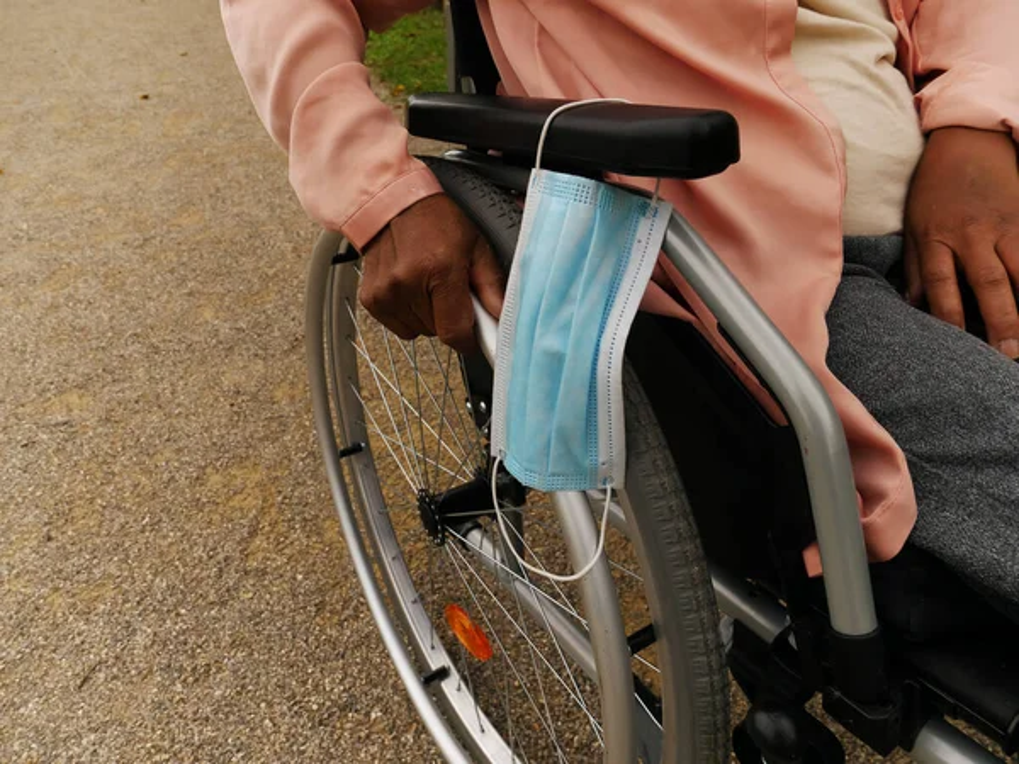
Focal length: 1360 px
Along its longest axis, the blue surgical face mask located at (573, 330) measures seven inches.
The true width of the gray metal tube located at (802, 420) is one inch.
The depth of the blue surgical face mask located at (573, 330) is twenty-nine inches.
